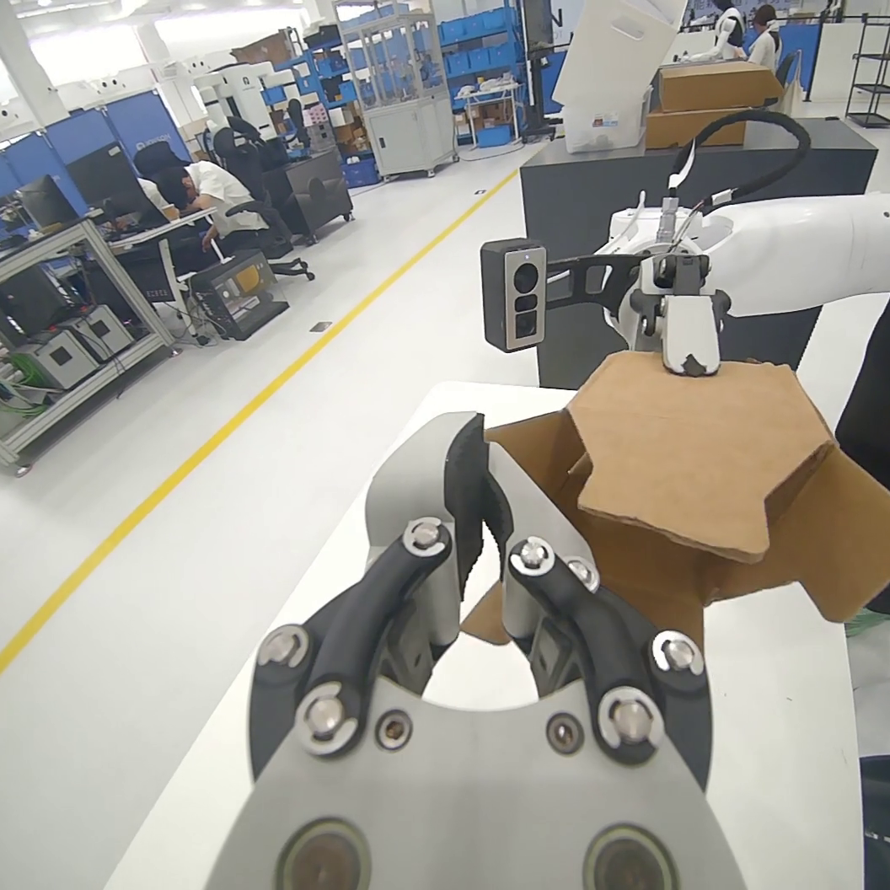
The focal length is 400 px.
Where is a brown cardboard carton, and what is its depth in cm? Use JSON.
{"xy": [722, 84], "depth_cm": 76.2}
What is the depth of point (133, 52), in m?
4.497
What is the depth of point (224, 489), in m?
1.646
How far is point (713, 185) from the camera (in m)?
0.843
